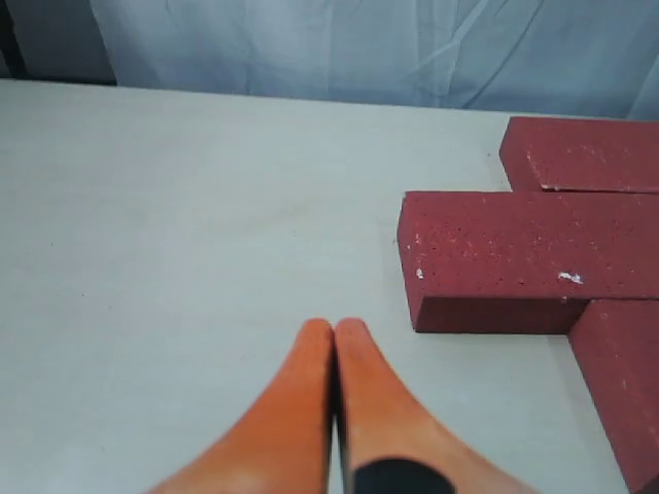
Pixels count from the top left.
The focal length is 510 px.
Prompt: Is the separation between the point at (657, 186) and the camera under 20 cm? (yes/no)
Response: no

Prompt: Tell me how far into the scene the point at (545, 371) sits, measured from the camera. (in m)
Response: Depth: 0.391 m.

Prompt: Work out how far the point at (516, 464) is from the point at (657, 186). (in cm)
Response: Looks like 30.1 cm.

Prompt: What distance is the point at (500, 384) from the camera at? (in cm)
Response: It's 38.1 cm away.

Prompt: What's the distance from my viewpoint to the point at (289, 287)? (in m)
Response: Roughly 0.436 m from the viewpoint.

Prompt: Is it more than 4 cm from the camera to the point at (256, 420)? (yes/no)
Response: yes

